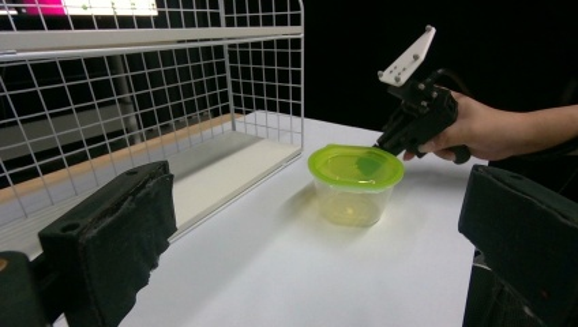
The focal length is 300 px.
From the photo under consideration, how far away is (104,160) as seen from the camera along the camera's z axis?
480mm

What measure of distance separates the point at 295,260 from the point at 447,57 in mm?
545

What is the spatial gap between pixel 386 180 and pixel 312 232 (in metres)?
0.095

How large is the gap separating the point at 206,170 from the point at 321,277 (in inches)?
9.21

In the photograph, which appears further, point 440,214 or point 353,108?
point 353,108

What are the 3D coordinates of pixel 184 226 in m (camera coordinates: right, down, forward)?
(-0.112, 0.068, 0.317)

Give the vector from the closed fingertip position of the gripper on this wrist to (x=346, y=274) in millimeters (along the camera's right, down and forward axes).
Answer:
(42, 92, 152)

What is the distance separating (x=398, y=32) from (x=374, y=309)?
23.09 inches

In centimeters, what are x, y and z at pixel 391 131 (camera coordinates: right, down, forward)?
(13.5, -4.3, 38.8)

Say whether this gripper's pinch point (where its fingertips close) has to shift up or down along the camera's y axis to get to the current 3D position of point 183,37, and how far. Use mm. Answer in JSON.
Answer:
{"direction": "up", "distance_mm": 119}

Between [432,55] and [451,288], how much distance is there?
51.6 centimetres

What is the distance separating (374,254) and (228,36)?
0.265 m

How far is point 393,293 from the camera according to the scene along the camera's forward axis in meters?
0.247

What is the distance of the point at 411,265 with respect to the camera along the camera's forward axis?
0.902ft

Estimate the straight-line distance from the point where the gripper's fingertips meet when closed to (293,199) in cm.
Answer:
26.8

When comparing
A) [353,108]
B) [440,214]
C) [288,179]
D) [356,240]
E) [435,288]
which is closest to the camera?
[435,288]

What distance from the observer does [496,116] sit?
350mm

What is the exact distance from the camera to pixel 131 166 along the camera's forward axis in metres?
0.458

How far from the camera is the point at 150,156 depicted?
1.615ft

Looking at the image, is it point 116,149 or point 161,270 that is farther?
point 116,149

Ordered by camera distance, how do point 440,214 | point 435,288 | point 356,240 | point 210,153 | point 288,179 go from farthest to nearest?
point 210,153
point 288,179
point 440,214
point 356,240
point 435,288

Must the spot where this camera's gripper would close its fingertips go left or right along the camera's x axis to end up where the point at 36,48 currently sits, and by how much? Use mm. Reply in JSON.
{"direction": "left", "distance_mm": 165}

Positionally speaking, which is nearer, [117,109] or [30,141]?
[30,141]

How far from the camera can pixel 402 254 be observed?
0.288 m

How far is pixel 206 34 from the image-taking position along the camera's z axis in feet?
0.921

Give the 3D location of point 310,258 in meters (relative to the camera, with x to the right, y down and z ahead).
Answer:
(0.020, 0.091, 0.284)

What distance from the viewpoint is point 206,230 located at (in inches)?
12.74
